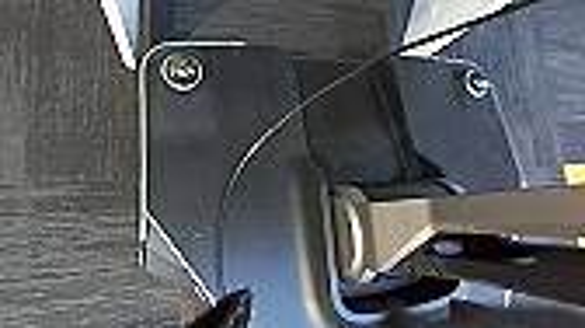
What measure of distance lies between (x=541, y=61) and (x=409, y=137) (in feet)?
3.058

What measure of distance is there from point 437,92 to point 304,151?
30.4cm

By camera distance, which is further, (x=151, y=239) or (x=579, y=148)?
(x=579, y=148)

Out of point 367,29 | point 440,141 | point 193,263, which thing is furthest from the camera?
point 367,29

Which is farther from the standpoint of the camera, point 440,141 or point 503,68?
point 503,68

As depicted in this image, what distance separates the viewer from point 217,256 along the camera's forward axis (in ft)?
1.270

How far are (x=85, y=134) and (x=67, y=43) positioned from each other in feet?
0.646

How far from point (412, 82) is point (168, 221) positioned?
1.564ft

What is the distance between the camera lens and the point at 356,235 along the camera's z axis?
0.356 m

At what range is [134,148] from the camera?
66.2cm

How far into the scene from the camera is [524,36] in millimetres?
1077

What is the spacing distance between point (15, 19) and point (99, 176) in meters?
0.357

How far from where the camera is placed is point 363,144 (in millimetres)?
534

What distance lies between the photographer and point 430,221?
0.277 metres

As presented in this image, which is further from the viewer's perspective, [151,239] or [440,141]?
[440,141]

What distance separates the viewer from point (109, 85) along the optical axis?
0.665 meters

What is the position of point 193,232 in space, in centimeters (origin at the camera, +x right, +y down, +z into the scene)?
(-11.8, 7.4, 38.7)

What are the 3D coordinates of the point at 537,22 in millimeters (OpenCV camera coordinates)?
(895, -537, 1110)

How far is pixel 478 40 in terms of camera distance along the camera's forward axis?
3.324 ft

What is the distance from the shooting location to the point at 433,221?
273mm

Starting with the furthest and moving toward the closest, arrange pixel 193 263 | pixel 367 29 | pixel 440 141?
pixel 367 29
pixel 440 141
pixel 193 263

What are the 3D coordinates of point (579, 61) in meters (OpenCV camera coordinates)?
(1.077, -0.412, 1.144)

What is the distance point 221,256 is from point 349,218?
16.5cm
